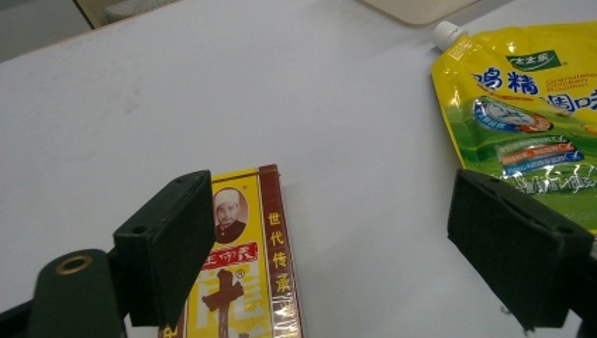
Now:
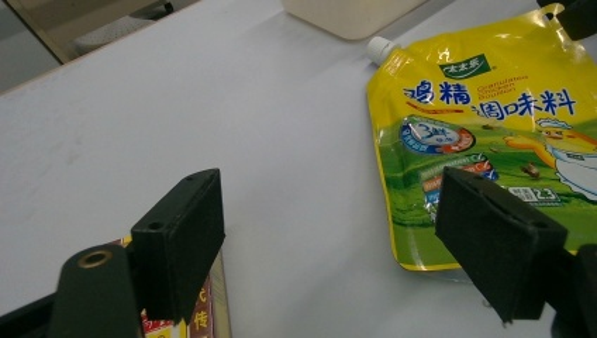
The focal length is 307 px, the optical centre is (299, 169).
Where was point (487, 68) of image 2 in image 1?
[557, 63]
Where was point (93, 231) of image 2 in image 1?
[155, 175]
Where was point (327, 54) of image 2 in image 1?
[388, 36]
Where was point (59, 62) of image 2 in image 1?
[91, 27]
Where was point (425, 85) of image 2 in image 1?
[493, 72]
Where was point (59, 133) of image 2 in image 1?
[117, 82]
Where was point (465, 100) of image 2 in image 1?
[533, 91]
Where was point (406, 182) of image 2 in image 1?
[481, 155]
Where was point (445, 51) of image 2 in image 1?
[511, 44]
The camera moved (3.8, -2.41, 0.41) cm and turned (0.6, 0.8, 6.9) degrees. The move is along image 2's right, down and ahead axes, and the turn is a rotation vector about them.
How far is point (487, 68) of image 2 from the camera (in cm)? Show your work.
Match in image 1: (557, 63)
Lens distortion: small
With the camera's turn undone = (557, 63) rotated by (-0.6, -0.8, -6.9) degrees = (535, 38)
Parallax in x = 535 - 487 = 48 px
Pixels from centre = 535 - 299 = 236 px
Depth = (focal length · move right - pixels from centre · move ahead) / parallax = (307 · 3.8 - 236 · 0.41) / 48 = (1166.6 - 96.76) / 48 = 1069.84 / 48 = 22.3 cm
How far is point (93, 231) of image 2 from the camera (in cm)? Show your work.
Match in image 1: (155, 175)
Lens distortion: small
With the camera's turn undone = (155, 175) rotated by (-0.6, -0.8, -6.9) degrees = (152, 196)
Parallax in x = 152 - 93 = 59 px
Pixels from centre = 152 - 299 = -147 px
Depth = (focal length · move right - pixels from centre · move ahead) / parallax = (307 · 3.8 - (-147) · 0.41) / 59 = (1166.6 - (-60.27)) / 59 = 1226.87 / 59 = 20.8 cm
